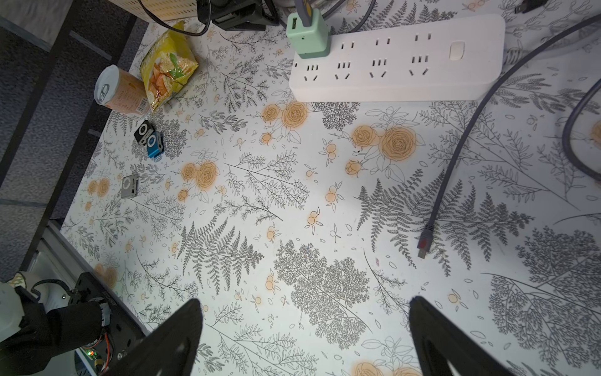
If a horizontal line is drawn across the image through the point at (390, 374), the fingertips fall above it.
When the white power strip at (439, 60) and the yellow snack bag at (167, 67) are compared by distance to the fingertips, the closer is the white power strip.
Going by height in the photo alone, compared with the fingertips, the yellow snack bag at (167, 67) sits higher.
